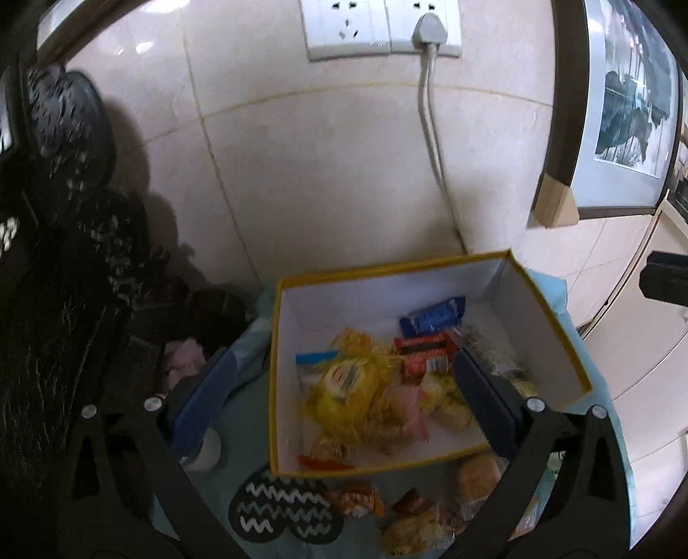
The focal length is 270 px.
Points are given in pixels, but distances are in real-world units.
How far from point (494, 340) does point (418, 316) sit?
0.427 ft

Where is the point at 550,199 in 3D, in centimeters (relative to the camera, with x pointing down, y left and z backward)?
(-12.0, -33.0, -31.2)

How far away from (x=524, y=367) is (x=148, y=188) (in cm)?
57.5

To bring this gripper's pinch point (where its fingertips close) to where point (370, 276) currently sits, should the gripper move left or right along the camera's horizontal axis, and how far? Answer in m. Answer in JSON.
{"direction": "right", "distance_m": 0.034}

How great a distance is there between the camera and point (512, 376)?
284 mm

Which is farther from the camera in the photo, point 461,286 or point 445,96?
point 461,286

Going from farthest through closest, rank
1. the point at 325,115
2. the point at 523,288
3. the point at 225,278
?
the point at 225,278
the point at 523,288
the point at 325,115

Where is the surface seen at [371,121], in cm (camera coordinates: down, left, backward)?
(-17.2, -3.1, -25.9)

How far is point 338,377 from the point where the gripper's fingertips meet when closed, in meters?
0.118

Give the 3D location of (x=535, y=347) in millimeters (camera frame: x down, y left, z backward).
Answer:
(96, -254, -270)

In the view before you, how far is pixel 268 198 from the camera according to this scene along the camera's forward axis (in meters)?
0.312

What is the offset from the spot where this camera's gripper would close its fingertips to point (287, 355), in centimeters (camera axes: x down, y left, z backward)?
(6.2, 6.6, -17.0)

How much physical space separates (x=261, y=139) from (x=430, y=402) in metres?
0.355

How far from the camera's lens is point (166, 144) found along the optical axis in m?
0.235

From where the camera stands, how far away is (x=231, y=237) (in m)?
0.344

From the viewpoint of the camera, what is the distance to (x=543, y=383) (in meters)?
0.248

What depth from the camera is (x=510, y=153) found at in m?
0.292

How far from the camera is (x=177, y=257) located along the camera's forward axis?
0.352 meters

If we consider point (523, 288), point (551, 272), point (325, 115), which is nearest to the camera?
point (325, 115)

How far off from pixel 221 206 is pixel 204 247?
0.076 m

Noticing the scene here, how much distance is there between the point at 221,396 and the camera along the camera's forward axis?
8.7cm

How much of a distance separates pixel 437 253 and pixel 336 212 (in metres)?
0.181

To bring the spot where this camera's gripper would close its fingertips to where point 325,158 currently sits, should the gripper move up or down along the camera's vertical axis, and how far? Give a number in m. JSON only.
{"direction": "up", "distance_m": 0.170}

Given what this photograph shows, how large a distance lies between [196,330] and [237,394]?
11.1 centimetres

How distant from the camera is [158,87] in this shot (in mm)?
184

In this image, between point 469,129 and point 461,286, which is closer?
point 469,129

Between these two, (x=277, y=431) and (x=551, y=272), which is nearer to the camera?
(x=277, y=431)
